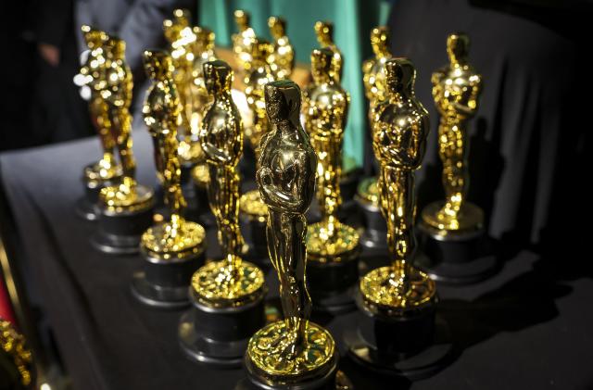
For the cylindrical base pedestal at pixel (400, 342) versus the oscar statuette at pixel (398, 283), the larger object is the oscar statuette.
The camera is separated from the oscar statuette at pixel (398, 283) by 112.5 centimeters.
